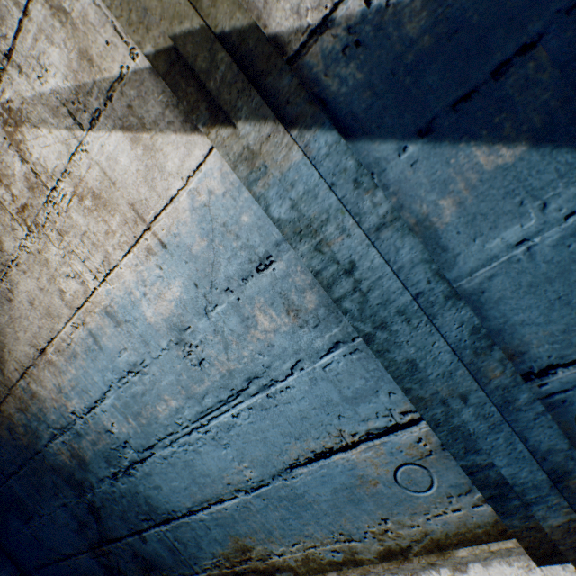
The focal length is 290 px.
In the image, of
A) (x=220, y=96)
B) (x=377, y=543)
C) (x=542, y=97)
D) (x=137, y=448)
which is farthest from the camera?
(x=137, y=448)

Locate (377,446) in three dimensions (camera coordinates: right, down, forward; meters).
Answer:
(0.28, 0.50, 0.91)

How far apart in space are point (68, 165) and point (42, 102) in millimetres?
194

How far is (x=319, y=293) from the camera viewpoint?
83 centimetres

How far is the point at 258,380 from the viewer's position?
0.98 metres

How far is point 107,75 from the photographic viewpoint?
84 centimetres

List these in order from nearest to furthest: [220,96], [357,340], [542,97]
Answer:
[542,97] → [220,96] → [357,340]

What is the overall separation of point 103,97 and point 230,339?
0.83 metres

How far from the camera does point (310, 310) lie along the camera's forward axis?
2.78ft

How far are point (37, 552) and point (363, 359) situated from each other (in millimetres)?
2764

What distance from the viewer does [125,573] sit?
5.48 ft

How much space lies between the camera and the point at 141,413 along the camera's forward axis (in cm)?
122

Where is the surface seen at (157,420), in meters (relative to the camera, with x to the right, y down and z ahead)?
(-0.55, 0.55, 1.20)

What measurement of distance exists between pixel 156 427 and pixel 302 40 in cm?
141

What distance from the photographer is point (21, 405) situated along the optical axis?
150 cm

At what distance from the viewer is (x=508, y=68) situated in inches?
22.5

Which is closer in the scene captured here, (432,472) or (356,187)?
(356,187)

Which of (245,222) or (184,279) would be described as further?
(184,279)

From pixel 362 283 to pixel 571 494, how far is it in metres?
0.75

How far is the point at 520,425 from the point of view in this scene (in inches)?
28.4

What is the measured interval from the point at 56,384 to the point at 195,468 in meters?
0.78

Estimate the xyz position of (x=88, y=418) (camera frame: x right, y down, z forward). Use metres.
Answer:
(-0.93, 0.61, 1.35)

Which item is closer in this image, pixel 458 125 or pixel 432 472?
pixel 458 125
